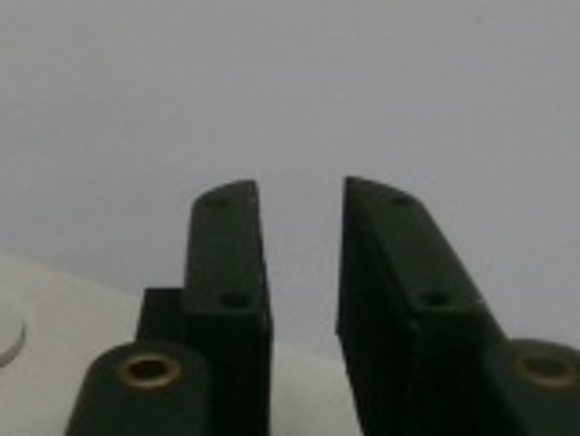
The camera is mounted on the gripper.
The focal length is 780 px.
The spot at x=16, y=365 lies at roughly 4.7in from the camera.
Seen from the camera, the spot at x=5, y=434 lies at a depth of 4.3in.
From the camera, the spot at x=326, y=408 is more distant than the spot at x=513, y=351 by 2.1in.
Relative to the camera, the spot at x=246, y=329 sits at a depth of 2.9in.
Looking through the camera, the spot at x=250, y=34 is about 10.0in away.
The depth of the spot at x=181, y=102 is 8.7in.
